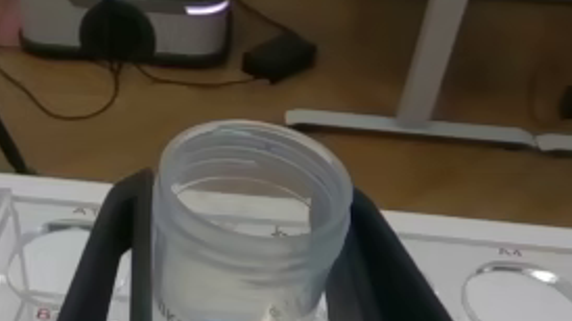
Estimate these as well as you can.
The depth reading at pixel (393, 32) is 2.2 metres.
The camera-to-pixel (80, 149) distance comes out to 1.5 metres.
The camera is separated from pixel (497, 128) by 1.7 metres.
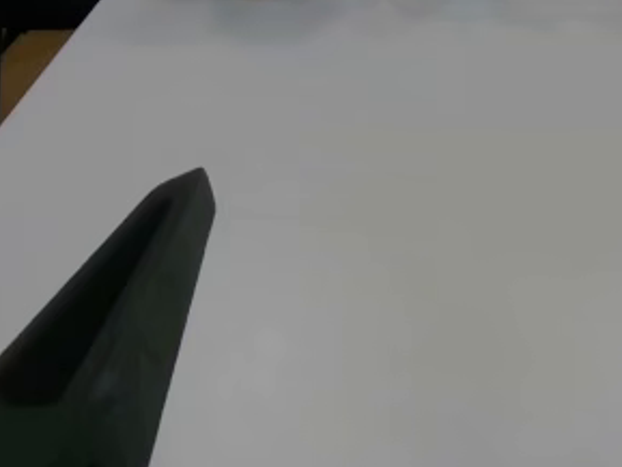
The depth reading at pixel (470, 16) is 0.5 metres.
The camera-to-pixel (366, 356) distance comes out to 0.3 metres.
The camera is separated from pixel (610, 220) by 0.3 metres.
